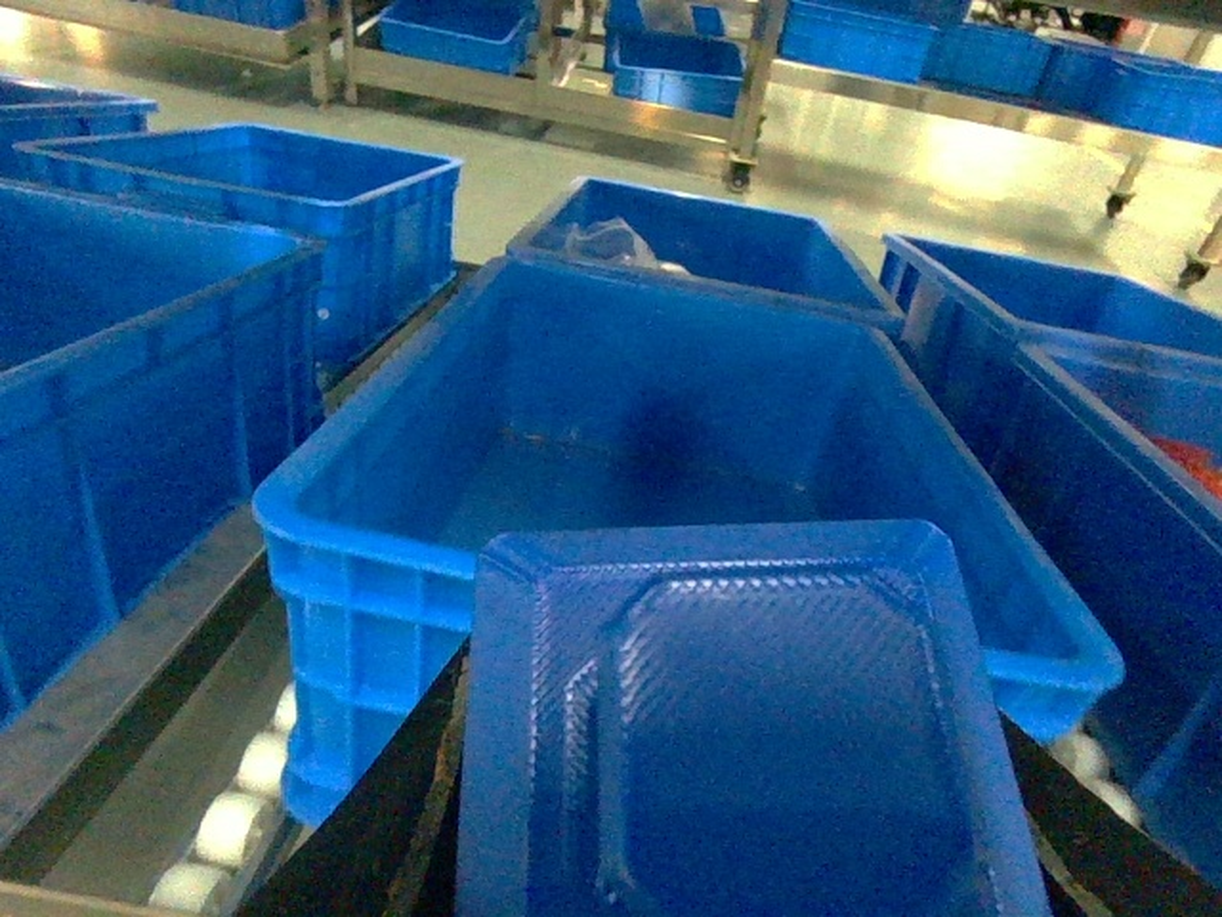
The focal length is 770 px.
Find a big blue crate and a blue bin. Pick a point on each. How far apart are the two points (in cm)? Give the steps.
Big blue crate: pixel (736, 717), depth ≈ 6.3 cm
Blue bin: pixel (379, 201), depth ≈ 76.9 cm
Gap in the image plane ≈ 39.2 cm
Depth gap = 76.9 - 6.3 = 70.6 cm
Straight-line distance = sqrt(gap in the image plane^2 + depth gap^2) = sqrt(39.2^2 + 70.6^2) = 80.8 cm
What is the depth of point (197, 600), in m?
0.431
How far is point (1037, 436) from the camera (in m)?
0.608
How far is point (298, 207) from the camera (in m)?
0.688
